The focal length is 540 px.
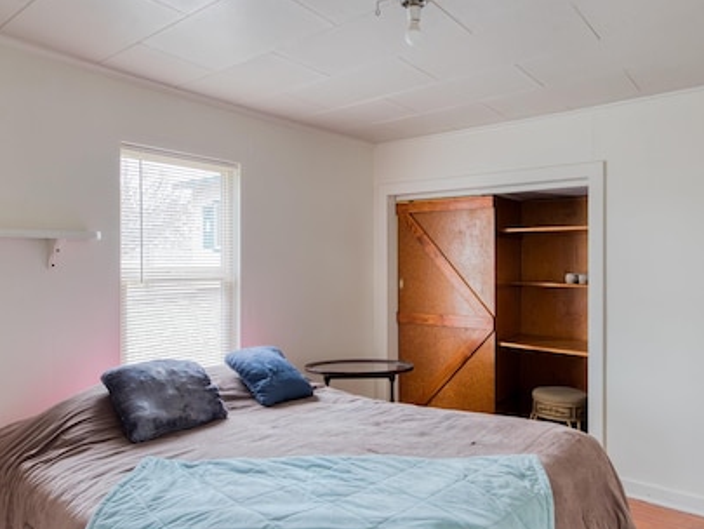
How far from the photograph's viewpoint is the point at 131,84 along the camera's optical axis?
3025 mm

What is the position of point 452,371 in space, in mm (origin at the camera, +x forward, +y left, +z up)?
(4144, -802, -846)

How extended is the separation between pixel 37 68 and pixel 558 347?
3596mm

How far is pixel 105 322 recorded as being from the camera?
2.88 metres

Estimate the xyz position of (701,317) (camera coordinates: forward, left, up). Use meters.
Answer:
(2.97, -2.03, -0.31)

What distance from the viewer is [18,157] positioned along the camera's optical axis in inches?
102

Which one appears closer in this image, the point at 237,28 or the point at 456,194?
the point at 237,28

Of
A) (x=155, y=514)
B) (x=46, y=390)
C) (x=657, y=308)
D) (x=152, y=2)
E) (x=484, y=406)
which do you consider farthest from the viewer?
(x=484, y=406)

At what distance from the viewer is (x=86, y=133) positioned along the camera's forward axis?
2840 millimetres

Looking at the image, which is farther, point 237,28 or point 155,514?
point 237,28

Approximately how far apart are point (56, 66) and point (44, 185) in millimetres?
583

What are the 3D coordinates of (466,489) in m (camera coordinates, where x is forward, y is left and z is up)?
(1.60, -0.36, -0.69)

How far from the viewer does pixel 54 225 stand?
2704 mm

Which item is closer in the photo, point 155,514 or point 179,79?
point 155,514

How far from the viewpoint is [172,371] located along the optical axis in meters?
2.67

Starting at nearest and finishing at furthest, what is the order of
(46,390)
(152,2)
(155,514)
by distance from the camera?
(155,514)
(152,2)
(46,390)

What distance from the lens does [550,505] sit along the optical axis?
1.62 m

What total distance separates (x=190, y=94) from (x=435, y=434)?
7.80 feet

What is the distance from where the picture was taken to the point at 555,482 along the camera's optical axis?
1.77 metres

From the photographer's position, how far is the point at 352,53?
2.60 meters

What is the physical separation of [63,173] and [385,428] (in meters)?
2.00

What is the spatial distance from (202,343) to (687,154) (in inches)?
123

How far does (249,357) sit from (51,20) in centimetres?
185
